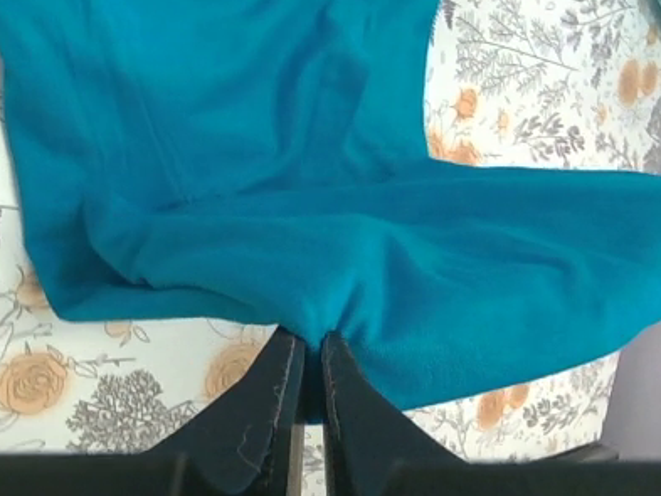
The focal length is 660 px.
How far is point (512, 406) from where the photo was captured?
547mm

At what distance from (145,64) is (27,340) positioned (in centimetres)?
12.0

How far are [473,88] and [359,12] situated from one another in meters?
0.124

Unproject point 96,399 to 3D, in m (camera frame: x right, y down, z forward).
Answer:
(-0.103, 0.067, 0.287)

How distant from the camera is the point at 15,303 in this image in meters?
0.256

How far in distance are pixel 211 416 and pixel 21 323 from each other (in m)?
0.198

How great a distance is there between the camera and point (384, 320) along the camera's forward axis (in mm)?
158

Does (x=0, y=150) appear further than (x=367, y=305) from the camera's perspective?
Yes

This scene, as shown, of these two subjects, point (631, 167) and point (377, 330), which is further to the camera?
point (631, 167)

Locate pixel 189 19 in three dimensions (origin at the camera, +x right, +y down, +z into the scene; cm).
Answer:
(-5.9, -9.6, 27.6)

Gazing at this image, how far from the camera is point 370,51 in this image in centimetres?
34.7

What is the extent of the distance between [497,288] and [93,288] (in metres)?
0.165

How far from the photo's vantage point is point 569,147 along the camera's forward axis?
1.736 feet

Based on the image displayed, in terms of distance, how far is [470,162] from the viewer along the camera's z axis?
443 mm

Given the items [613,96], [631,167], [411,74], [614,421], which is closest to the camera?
[411,74]

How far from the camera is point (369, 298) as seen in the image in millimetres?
156

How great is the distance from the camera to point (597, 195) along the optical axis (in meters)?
0.238

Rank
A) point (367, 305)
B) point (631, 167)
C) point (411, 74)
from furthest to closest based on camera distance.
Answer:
1. point (631, 167)
2. point (411, 74)
3. point (367, 305)

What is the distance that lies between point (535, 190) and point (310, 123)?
0.119m

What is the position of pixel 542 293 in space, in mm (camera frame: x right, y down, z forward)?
(54, 12, 171)

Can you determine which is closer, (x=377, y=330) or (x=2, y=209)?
(x=377, y=330)

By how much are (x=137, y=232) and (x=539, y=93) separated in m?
0.342

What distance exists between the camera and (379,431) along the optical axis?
0.086m
